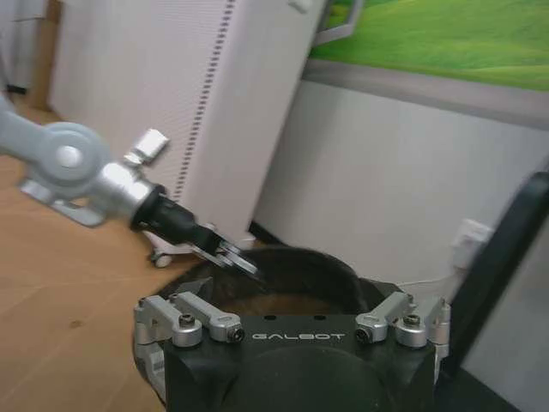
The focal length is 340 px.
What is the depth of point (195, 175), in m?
0.92
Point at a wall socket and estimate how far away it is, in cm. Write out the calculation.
Pixel: (473, 235)
Opposite edges: (458, 269), (479, 222)
Apparent span = √((479 − 458)² + (269 − 222)²) = 51 px
Real span ≈ 13.2 cm
Depth = focal length × real span ÷ apparent span = 340 × 13.2 ÷ 51 = 88.0 cm
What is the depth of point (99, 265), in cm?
90.9
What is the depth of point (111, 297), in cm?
80.6
